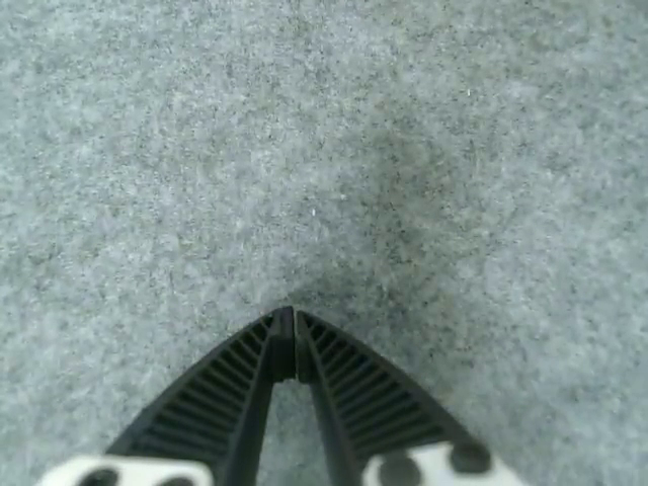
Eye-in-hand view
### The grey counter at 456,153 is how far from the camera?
17.9 centimetres.

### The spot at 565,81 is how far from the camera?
19.2 centimetres.

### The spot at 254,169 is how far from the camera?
17.2 centimetres.

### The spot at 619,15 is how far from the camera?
20.4 centimetres.

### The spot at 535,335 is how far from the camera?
16.1 centimetres.

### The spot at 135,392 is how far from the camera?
14.8 centimetres.

